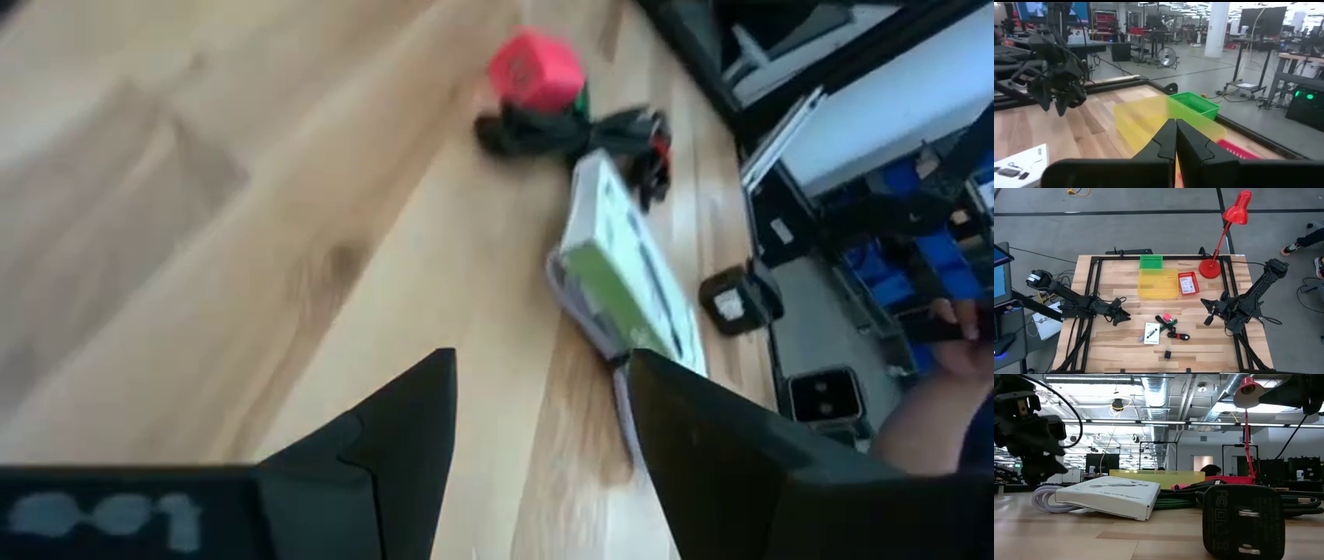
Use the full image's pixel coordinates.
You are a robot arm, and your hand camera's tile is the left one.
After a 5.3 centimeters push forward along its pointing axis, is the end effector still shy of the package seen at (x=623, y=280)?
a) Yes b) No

a

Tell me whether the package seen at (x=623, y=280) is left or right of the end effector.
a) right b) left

a

